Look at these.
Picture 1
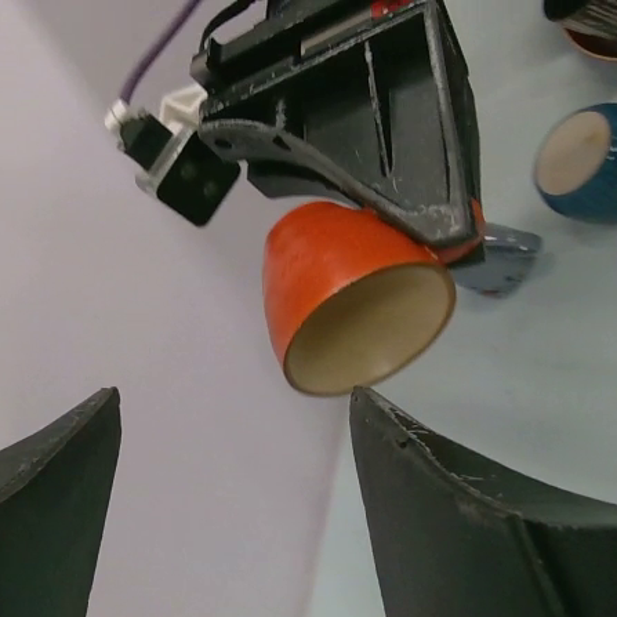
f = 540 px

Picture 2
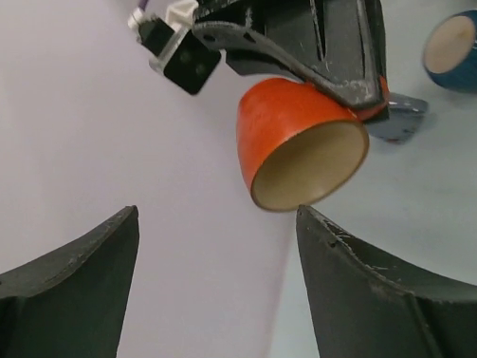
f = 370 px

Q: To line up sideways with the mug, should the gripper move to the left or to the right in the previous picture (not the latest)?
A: right
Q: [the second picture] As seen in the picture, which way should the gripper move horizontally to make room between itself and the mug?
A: left
